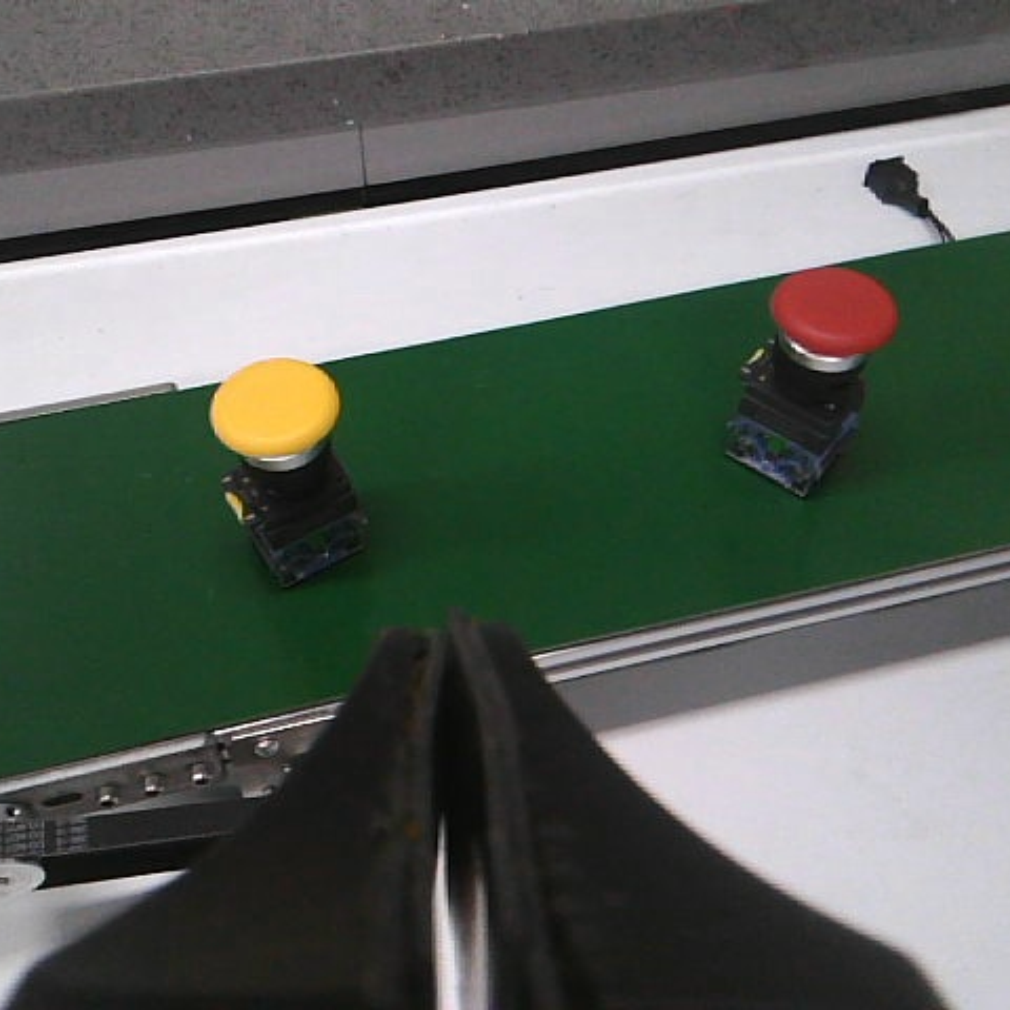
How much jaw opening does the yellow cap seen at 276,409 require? 3.8cm
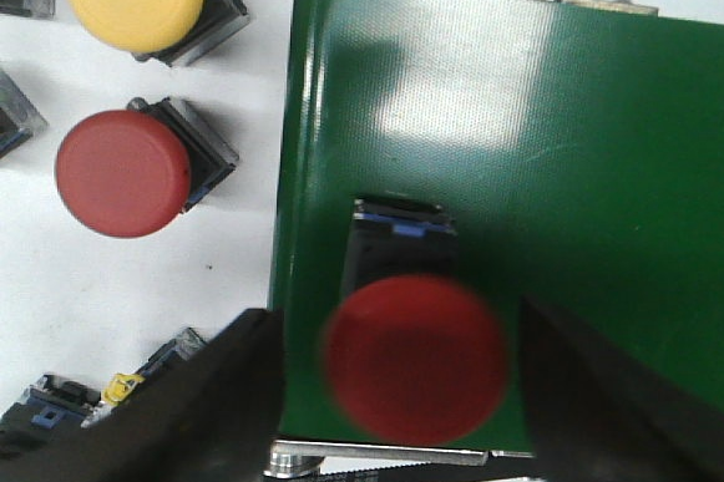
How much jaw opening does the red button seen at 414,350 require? 4.3cm
